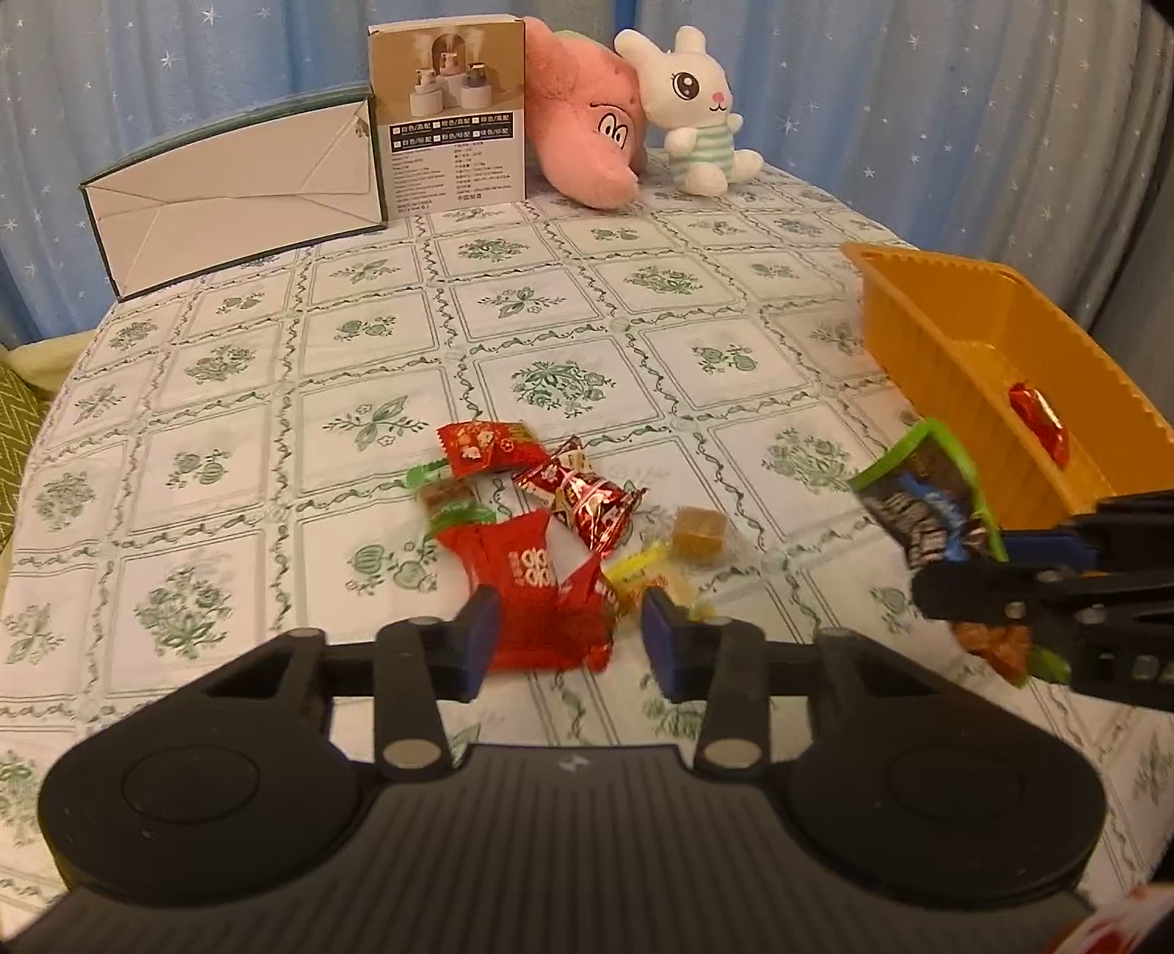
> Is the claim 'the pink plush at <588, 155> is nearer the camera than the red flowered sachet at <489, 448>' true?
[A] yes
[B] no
B
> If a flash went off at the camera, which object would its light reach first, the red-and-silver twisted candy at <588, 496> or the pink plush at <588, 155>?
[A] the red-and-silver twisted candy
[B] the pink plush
A
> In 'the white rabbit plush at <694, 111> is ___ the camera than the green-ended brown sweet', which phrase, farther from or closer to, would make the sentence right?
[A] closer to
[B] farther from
B
